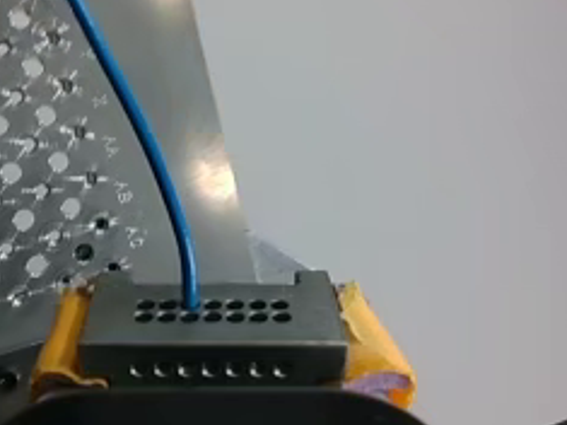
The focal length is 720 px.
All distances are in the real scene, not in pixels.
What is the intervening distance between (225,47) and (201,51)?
3.5 centimetres

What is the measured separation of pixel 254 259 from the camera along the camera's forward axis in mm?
338

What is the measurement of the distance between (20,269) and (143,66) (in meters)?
0.099

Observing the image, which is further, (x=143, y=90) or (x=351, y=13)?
(x=351, y=13)

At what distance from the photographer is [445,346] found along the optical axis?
40.5 cm

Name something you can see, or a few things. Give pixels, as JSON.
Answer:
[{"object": "black connector", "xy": [211, 329]}, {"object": "thin blue cable", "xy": [124, 100]}]

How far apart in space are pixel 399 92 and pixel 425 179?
0.048 m

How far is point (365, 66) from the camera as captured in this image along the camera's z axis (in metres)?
0.376

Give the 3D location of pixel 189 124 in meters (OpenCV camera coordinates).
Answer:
(-0.041, -0.038, 0.311)

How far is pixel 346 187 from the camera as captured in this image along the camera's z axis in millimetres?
374

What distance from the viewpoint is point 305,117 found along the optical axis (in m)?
0.364

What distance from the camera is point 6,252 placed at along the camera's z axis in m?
0.286

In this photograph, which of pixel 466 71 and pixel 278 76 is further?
pixel 466 71

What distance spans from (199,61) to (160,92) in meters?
0.022

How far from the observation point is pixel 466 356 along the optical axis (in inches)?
16.19

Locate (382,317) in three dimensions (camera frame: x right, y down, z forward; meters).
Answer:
(0.051, 0.055, 0.389)

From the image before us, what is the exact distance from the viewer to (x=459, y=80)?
0.398m

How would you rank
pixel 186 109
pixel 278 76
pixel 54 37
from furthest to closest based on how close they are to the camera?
pixel 278 76, pixel 186 109, pixel 54 37
